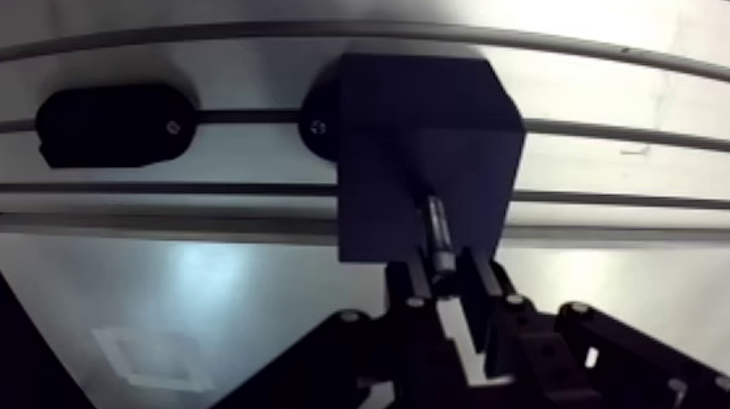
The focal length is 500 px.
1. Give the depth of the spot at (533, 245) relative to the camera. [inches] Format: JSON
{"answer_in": 12.3}
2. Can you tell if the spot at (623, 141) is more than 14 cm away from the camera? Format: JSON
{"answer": true}
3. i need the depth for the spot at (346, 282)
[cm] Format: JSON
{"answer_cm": 33.3}
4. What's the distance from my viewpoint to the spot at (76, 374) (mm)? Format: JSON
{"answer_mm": 425}
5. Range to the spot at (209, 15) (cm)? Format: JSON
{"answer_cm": 22.4}
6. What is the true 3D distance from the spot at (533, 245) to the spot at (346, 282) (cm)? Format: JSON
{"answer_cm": 12.6}
